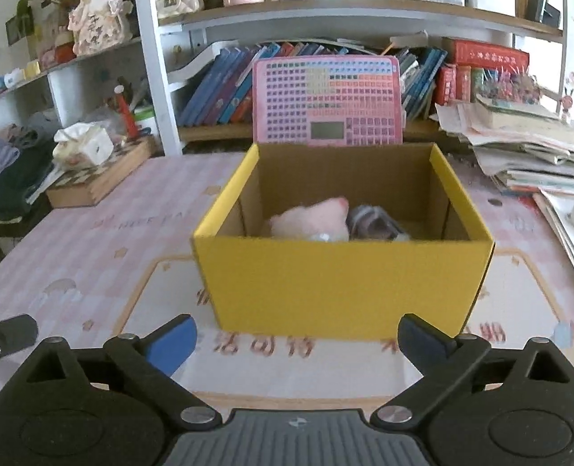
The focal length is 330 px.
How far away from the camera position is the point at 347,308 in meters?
0.28

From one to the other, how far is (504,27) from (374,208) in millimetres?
633

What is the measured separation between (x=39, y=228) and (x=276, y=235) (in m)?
0.53

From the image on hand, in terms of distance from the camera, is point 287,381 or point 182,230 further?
point 182,230

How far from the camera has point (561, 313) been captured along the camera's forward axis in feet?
0.93

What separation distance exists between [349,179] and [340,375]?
10.17 inches

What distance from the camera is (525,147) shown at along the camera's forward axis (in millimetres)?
464

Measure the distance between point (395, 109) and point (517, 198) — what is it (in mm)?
313

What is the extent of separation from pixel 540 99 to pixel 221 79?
79.2 centimetres

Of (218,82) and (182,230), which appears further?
(218,82)

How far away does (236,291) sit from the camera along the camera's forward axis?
286mm

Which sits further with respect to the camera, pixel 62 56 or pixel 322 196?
pixel 62 56

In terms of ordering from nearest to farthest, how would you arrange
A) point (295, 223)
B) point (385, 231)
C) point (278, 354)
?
point (278, 354) → point (295, 223) → point (385, 231)

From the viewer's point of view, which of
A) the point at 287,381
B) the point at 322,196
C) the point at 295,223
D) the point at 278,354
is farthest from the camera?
the point at 322,196

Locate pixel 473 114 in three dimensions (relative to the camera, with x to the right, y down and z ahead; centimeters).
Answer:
(38.9, -25.1, 59.3)

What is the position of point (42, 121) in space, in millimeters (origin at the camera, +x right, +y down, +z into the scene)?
(-659, -302, 687)

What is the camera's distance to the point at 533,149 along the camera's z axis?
46.0 cm

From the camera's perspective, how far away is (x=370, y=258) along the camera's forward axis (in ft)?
0.80

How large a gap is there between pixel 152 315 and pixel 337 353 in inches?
8.24

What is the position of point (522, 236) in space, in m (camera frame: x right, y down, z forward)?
(0.348, 0.004, 0.407)

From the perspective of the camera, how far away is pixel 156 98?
69.0 cm

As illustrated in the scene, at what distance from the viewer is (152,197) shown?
595 millimetres

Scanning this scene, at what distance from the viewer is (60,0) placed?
65.3 cm
